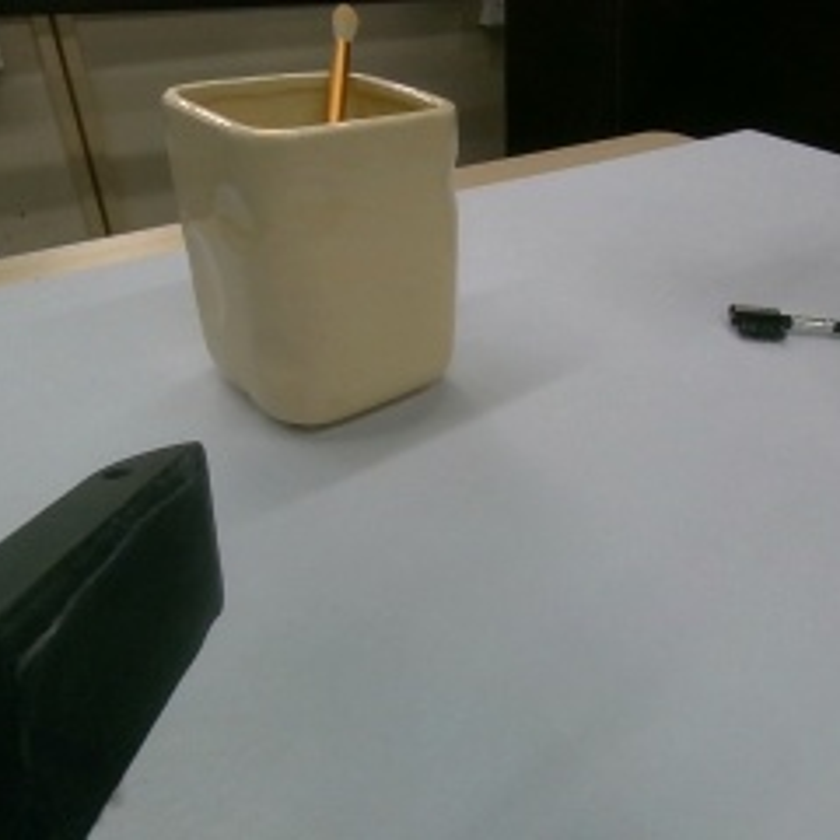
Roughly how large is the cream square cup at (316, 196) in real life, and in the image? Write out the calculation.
True span ~ 13.7 cm
Endpoints: (307, 73), (334, 422)
Span in pixels = sqrt((334 - 307)**2 + (422 - 73)**2) = 350 px
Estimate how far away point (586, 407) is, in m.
0.309
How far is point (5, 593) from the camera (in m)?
0.062
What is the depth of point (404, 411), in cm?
30.2
